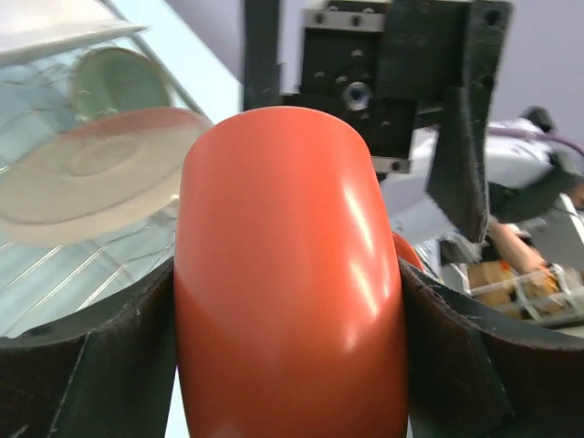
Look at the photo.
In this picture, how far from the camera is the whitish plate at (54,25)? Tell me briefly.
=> Roughly 27.4 cm from the viewpoint.
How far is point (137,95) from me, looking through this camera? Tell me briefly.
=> Around 44.2 cm.
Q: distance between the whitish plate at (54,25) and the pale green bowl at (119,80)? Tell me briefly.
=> Approximately 16.2 cm.
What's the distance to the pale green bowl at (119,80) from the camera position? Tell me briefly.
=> 43.2 cm from the camera.
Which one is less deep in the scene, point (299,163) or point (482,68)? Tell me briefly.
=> Point (299,163), it seems.
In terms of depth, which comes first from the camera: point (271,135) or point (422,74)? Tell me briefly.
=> point (271,135)
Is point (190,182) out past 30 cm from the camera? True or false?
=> False.
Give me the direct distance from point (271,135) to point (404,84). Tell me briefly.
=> Best guess: 12.0 cm.
